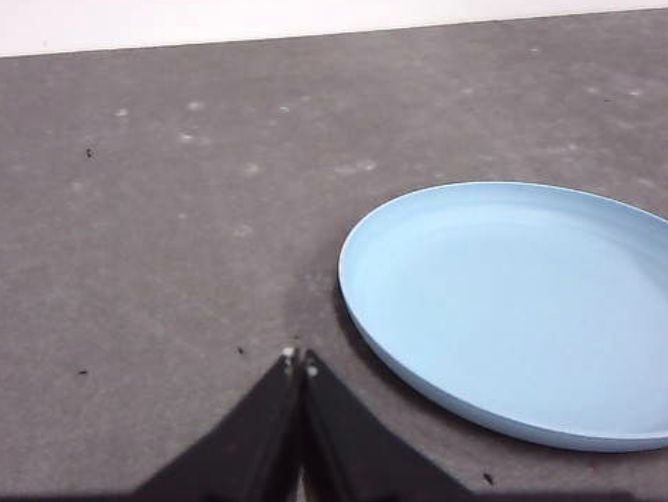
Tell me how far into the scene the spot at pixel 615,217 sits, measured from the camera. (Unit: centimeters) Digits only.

38.4

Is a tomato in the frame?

nope

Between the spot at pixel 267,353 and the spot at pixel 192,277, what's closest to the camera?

spot at pixel 267,353

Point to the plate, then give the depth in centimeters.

550,312, 33.3 centimeters

